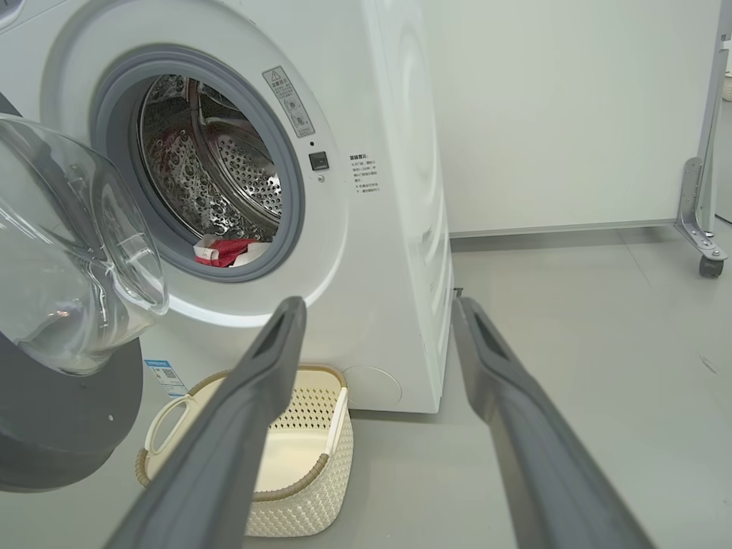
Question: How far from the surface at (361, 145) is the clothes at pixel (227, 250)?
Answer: ~11.6 inches

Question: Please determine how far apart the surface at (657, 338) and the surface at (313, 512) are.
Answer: ~23.4 inches

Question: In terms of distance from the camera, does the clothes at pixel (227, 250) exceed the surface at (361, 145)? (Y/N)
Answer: Y

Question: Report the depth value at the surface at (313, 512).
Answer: ~16.5 inches

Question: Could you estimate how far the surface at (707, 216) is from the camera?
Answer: ~32.0 inches

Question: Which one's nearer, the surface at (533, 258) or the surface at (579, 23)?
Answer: the surface at (579, 23)

